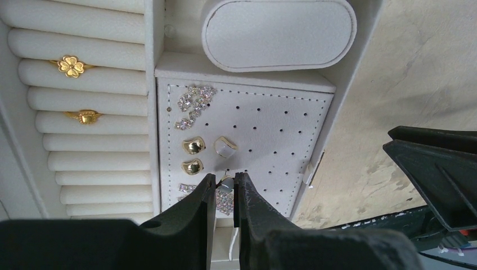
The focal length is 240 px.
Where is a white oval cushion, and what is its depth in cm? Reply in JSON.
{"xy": [279, 35], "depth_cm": 10.7}
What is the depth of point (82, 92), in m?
0.125
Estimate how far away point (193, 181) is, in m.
0.159
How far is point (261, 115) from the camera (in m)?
0.139
